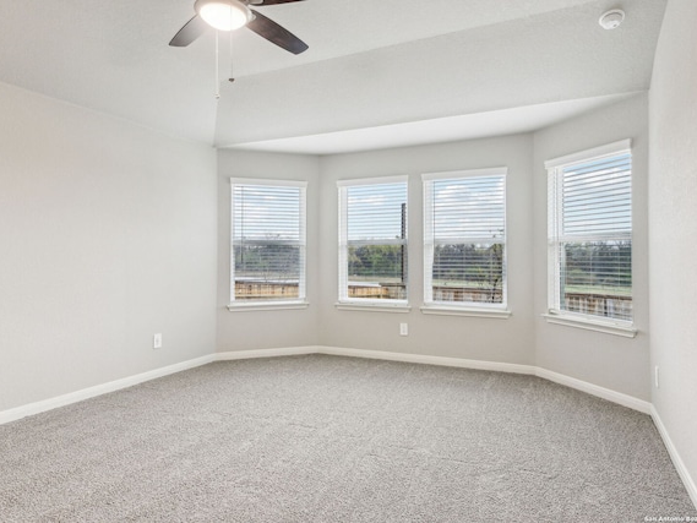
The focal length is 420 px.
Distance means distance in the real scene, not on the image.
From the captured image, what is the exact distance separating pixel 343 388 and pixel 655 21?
11.6 feet

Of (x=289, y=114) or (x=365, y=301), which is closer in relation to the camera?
(x=289, y=114)

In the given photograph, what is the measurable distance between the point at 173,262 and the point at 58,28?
7.44 feet

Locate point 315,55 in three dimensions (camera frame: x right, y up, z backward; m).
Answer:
(-0.25, 1.56, -3.19)

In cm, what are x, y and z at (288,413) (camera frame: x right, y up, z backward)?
(-46, -117, -324)

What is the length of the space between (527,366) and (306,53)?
3568mm

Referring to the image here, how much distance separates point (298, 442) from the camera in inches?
107

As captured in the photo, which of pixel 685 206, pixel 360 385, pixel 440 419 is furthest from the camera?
pixel 360 385

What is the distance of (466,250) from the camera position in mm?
4543

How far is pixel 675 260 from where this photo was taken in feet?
7.56

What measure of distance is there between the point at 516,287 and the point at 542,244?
0.50m

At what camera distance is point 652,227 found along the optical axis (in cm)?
297

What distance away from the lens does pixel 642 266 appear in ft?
10.6

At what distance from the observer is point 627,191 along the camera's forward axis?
3355 millimetres

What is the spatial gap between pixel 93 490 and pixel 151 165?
301 cm

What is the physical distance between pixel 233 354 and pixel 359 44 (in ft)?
11.6

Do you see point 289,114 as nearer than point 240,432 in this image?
No

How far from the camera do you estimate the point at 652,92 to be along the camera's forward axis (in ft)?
9.68

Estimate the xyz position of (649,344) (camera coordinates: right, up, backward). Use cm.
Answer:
(230, -63, -314)

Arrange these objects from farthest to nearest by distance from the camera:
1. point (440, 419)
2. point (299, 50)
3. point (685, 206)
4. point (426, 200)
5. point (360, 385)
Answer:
point (426, 200)
point (360, 385)
point (440, 419)
point (299, 50)
point (685, 206)

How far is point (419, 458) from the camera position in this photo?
249 cm

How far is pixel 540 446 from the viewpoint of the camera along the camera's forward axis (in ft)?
8.58

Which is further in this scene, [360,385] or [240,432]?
[360,385]
